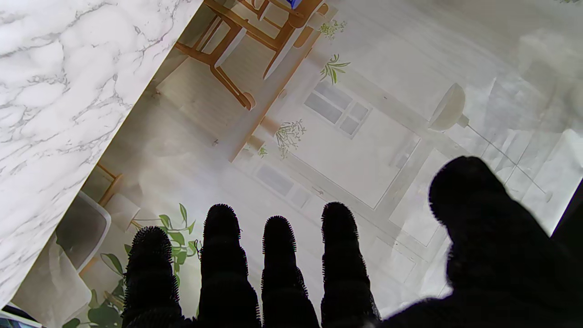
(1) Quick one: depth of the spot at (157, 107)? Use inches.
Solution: 23.1 in
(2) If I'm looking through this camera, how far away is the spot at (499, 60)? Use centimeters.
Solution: 66.0 cm
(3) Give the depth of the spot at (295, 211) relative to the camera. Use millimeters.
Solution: 624 mm
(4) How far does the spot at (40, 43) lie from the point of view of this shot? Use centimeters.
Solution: 21.2 cm
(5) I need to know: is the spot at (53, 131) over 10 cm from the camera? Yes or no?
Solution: yes
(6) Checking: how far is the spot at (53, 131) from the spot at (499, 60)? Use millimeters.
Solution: 963 mm
